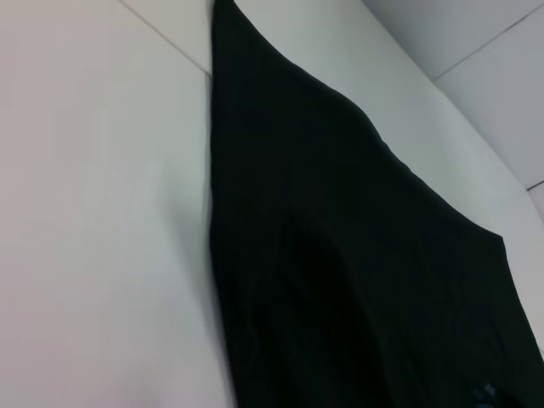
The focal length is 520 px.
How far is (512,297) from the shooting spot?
2.151 feet

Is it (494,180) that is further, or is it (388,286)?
(494,180)

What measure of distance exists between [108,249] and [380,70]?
608 mm

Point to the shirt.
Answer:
(340,281)

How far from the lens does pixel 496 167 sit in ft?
3.448

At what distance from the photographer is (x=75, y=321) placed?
190 mm

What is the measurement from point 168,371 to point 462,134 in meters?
0.875

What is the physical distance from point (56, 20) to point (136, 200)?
0.347ft

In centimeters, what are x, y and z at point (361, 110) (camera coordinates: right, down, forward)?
(10.6, -10.8, 57.7)

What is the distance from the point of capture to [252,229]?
29.1 cm

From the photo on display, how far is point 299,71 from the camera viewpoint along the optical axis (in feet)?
1.572

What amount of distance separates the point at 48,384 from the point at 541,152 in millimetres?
1159

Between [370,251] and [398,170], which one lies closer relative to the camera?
[370,251]

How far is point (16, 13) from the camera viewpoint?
0.249 meters

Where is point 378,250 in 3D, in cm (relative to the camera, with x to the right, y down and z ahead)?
(9.2, 3.5, 42.3)

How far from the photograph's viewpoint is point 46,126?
0.745 ft

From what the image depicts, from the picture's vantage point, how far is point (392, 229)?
0.467 m
